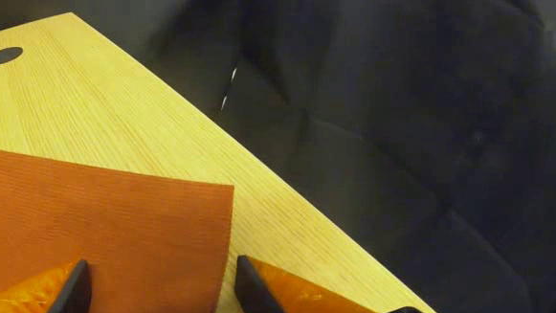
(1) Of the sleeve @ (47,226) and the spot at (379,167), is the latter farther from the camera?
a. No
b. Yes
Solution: b. Yes
